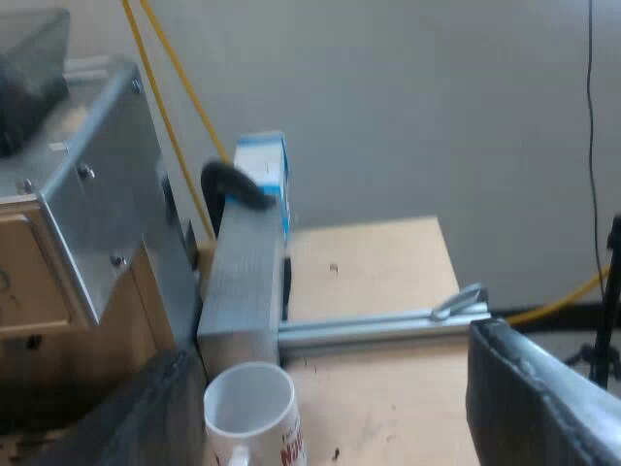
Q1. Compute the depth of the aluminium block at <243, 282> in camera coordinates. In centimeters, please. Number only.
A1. 67.9

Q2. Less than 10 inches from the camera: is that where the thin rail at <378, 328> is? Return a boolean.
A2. False

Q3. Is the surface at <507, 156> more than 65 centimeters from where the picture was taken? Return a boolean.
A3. True

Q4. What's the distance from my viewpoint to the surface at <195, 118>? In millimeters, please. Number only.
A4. 1367

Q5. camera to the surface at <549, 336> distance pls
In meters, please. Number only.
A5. 1.864

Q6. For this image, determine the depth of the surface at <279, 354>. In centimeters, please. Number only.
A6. 67.7

